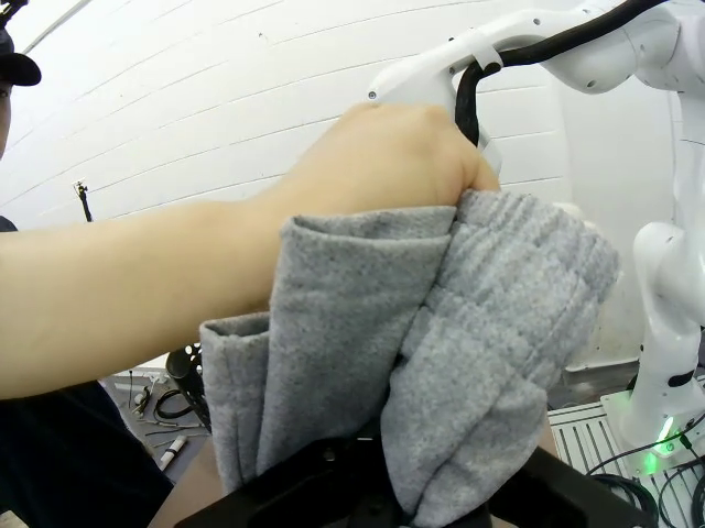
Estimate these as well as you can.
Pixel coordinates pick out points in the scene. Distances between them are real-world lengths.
Operator: Judging from the image, how far is the spot at (620, 140) from the spot at (314, 69)? Reply in plain English.
Robot: The spot at (314, 69) lies at a distance from the spot at (620, 140) of about 1.35 m.
Operator: Work out whether the spot at (516, 143) or the spot at (613, 477) is the more distant one. Reply in plain English.
Robot: Between the spot at (516, 143) and the spot at (613, 477), the more distant from the lens is the spot at (516, 143).
Operator: At what distance from the camera does the spot at (314, 69) appear? Reply in plain English.
Robot: The camera is separated from the spot at (314, 69) by 1.54 m.
